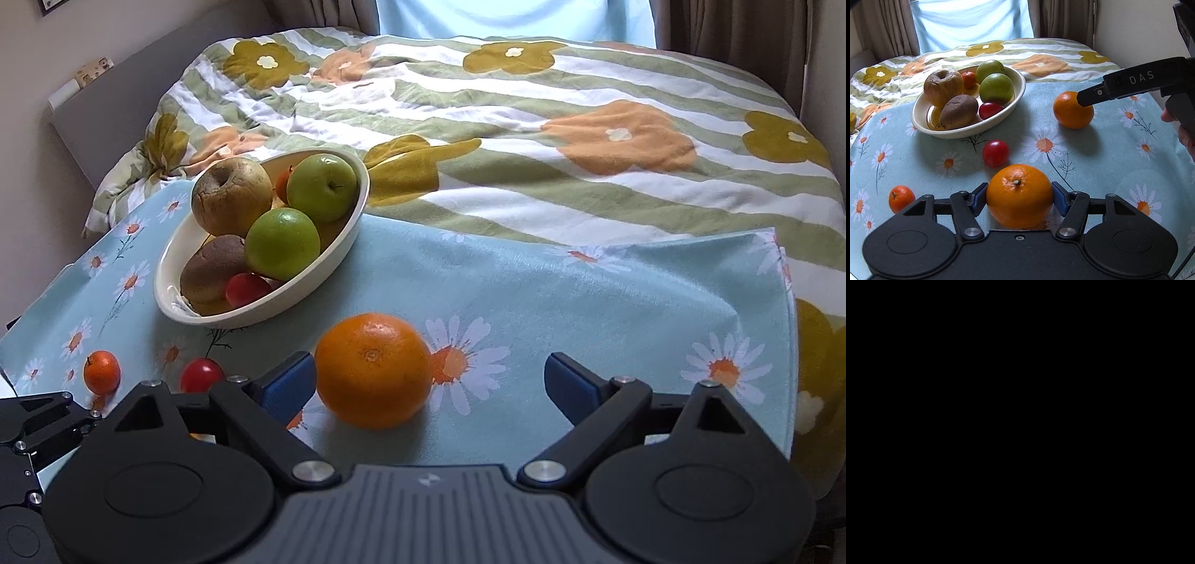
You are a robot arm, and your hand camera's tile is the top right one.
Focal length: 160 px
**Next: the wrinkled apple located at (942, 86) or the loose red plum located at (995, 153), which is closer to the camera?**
The loose red plum is nearer the lens.

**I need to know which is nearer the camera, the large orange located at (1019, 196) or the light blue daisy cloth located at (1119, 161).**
Going with the large orange.

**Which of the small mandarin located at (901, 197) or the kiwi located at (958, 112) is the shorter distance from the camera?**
The small mandarin, I think.

